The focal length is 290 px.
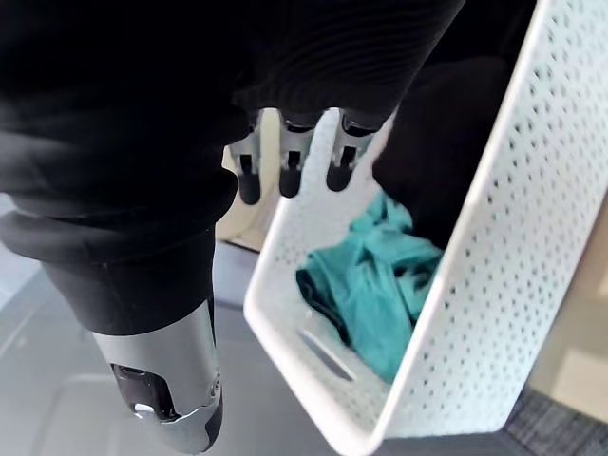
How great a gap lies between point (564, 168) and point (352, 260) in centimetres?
18.4

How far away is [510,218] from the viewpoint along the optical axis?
0.147 meters

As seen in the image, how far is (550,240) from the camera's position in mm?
163

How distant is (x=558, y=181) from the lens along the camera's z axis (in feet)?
0.514

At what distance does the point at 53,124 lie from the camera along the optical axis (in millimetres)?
37

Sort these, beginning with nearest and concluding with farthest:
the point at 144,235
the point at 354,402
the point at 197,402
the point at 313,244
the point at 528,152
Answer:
1. the point at 144,235
2. the point at 197,402
3. the point at 528,152
4. the point at 354,402
5. the point at 313,244

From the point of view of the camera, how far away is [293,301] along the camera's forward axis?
356mm

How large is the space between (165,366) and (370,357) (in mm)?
234

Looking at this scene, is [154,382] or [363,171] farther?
[363,171]

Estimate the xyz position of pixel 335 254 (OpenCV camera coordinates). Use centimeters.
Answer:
(4.7, 1.8, 33.2)

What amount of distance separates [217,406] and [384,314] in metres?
0.186

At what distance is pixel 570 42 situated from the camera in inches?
5.63

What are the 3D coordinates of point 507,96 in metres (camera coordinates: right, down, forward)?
(0.102, -0.068, 0.136)

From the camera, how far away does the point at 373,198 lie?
1.187 ft

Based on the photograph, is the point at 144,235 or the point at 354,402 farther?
the point at 354,402

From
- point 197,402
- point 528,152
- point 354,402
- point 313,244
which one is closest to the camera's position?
point 197,402

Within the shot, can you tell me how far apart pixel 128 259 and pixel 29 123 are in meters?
0.023

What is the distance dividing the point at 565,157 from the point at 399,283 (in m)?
0.125

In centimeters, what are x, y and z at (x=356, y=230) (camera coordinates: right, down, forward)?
(7.5, -1.0, 34.7)

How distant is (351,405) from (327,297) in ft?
0.365

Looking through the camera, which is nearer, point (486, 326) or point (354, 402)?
point (486, 326)

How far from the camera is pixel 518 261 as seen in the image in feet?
0.509

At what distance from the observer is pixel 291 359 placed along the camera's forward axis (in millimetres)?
267
